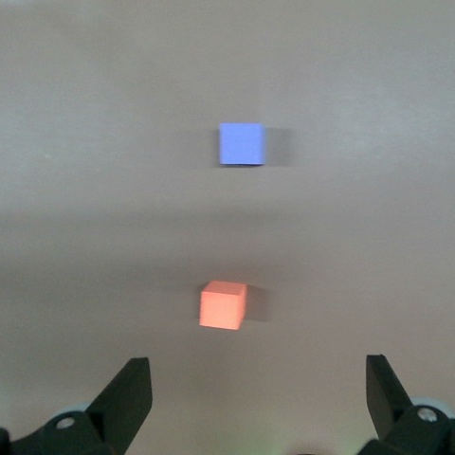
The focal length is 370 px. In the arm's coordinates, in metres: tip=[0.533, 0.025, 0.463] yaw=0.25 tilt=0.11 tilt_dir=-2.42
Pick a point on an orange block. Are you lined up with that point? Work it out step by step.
Orange block: pixel (222, 298)
Where the gripper would land: (301, 218)
Offset right in the image ≈ -0.127 m
Offset up in the image ≈ -0.123 m
Image right, in the arm's axes = (cos(yaw), sin(yaw)) = (cos(0.25), sin(0.25)) = (0.969, 0.247)
Image up, in the arm's axes = (-sin(yaw), cos(yaw)) = (-0.247, 0.969)
Move = offset right * image right + offset up * image up = -0.127 * (0.969, 0.247) + (-0.123) * (-0.247, 0.969) = (-0.093, -0.151) m
Target = tip + move = (0.533, 0.025) + (-0.093, -0.151) = (0.440, -0.126) m
Distance to move = sqrt((-0.093)^2 + (-0.151)^2) = 0.177 m
Lined up (within 0.02 m)? 0.177 >= 0.02, so no
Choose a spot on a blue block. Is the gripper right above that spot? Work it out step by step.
Blue block: pixel (241, 139)
Where the gripper would land: (301, 218)
Offset right in the image ≈ -0.086 m
Offset up in the image ≈ 0.126 m
Image right, in the arm's axes = (cos(yaw), sin(yaw)) = (cos(0.25), sin(0.25)) = (0.969, 0.247)
Image up, in the arm's axes = (-sin(yaw), cos(yaw)) = (-0.247, 0.969)
Move = offset right * image right + offset up * image up = -0.086 * (0.969, 0.247) + 0.126 * (-0.247, 0.969) = (-0.114, 0.101) m
Target = tip + move = (0.533, 0.025) + (-0.114, 0.101) = (0.419, 0.126) m
Distance to move = sqrt((-0.114)^2 + 0.101^2) = 0.152 m
Lined up (within 0.02 m)? 0.152 >= 0.02, so no
